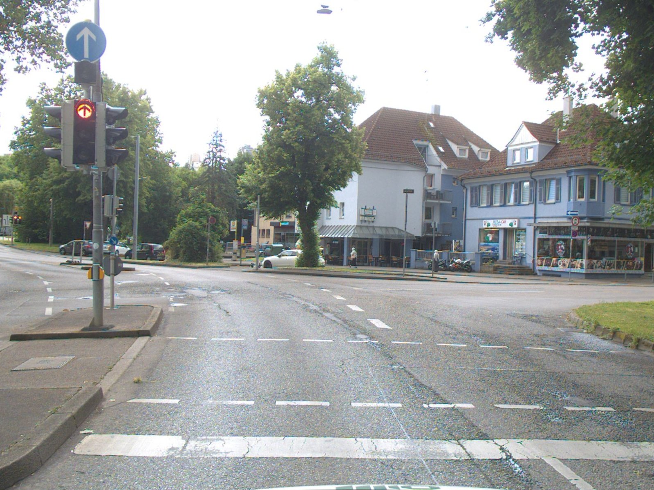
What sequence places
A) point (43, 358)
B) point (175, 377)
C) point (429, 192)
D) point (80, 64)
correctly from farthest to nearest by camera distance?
point (429, 192), point (80, 64), point (43, 358), point (175, 377)

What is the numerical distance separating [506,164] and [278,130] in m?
21.4

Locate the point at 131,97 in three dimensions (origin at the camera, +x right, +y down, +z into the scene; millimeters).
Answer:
(-20904, -15105, 71527)

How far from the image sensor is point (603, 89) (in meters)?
16.2

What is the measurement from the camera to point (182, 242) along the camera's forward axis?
141ft

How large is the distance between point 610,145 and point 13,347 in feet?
43.2

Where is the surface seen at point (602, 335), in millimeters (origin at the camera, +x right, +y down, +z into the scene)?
(5171, 1622, 12214)

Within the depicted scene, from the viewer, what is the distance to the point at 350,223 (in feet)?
189

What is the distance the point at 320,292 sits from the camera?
2050 cm

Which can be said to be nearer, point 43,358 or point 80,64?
point 43,358

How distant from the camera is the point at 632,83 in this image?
16169 millimetres

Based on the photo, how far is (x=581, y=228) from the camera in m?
43.1

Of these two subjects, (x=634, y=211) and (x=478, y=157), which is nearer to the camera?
(x=634, y=211)

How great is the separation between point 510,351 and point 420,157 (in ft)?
166

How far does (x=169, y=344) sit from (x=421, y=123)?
5691cm

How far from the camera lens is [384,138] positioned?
5980cm

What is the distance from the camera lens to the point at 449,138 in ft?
206

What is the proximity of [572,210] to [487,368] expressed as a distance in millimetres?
35362

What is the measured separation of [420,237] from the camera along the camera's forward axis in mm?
61452

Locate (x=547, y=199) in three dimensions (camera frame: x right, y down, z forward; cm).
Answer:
(1568, -312, 4642)

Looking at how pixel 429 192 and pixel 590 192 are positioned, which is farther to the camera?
pixel 429 192

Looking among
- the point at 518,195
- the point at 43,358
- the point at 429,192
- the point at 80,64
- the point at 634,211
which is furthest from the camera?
the point at 429,192

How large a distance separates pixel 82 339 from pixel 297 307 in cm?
628
